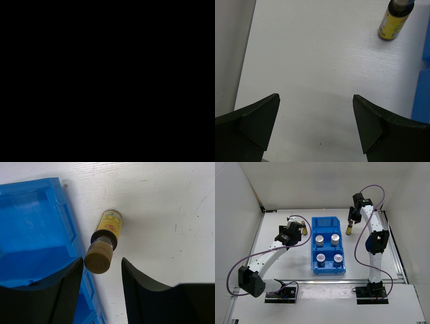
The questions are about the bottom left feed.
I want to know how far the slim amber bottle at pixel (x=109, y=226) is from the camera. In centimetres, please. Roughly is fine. 19 centimetres.
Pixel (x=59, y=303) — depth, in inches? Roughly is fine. 3 inches.
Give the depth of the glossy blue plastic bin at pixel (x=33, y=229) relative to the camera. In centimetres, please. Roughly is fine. 30 centimetres.
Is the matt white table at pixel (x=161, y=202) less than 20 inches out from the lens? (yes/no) Yes.
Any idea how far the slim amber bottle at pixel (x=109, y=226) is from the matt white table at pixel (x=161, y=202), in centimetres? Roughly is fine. 12 centimetres.
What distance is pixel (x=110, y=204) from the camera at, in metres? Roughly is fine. 0.26 metres.
